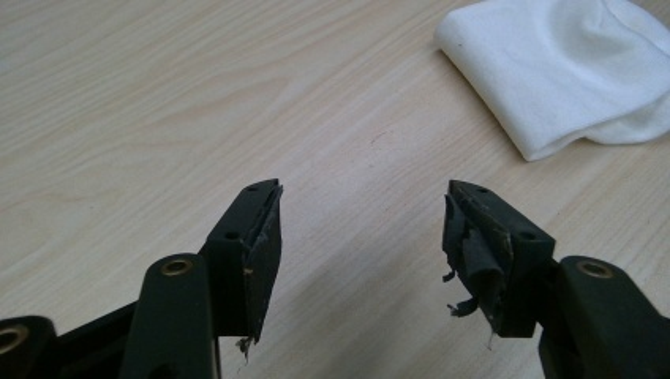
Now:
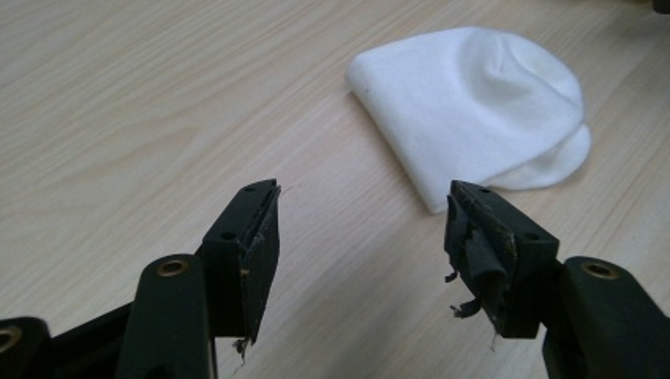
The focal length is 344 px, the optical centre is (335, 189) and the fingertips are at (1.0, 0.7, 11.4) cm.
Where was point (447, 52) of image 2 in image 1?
[539, 12]
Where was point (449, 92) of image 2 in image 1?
[543, 48]
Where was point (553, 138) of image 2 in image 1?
[654, 93]
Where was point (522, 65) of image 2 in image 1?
[622, 22]
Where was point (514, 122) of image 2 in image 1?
[611, 77]
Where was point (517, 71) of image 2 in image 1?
[618, 27]
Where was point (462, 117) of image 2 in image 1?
[556, 72]
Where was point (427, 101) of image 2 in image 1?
[521, 57]
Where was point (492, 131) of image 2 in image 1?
[587, 86]
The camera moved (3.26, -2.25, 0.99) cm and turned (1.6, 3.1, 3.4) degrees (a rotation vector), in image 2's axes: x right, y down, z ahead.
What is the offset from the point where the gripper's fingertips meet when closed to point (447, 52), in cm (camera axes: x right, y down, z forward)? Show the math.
Match in image 1: (539, 12)
Lens distortion: small
With the camera's turn undone = (539, 12) rotated by (-1.6, -3.1, -3.4) degrees = (502, 18)
Disparity in x = 502 - 447 = 55 px
Pixels from centre = 502 - 335 = 167 px
Depth = (focal length * move right - pixels from centre * move ahead) / disparity = (344 * 3.26 - 167 * 0.99) / 55 = (1121.44 - 165.33) / 55 = 956.11 / 55 = 17.4 cm
Right of the camera = (x - centre x) * depth / focal length = (447 - 335) * 17.4 / 344 = 5.7 cm
Down from the camera = (y - centre y) * depth / focal length = (52 - 189) * 17.4 / 344 = -6.9 cm
Offset = (right, down, depth) - fingertips = (5.7, -6.9, 17.4) - (1.0, 0.7, 11.4) = (4.7, -7.6, 6.0) cm
Would closing now pinch that exact spot? no
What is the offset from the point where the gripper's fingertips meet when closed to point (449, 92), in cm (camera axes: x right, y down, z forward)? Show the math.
Match in image 1: (543, 48)
Lens distortion: small
With the camera's turn undone = (543, 48) rotated by (-1.6, -3.1, -3.4) degrees = (508, 52)
Disparity in x = 508 - 449 = 59 px
Pixels from centre = 508 - 335 = 173 px
Depth = (focal length * move right - pixels from centre * move ahead) / disparity = (344 * 3.26 - 173 * 0.99) / 59 = (1121.44 - 171.27) / 59 = 950.17 / 59 = 16.1 cm
Right of the camera = (x - centre x) * depth / focal length = (449 - 335) * 16.1 / 344 = 5.3 cm
Down from the camera = (y - centre y) * depth / focal length = (92 - 189) * 16.1 / 344 = -4.5 cm
Offset = (right, down, depth) - fingertips = (5.3, -4.5, 16.1) - (1.0, 0.7, 11.4) = (4.3, -5.2, 4.7) cm
Would closing now pinch that exact spot? no
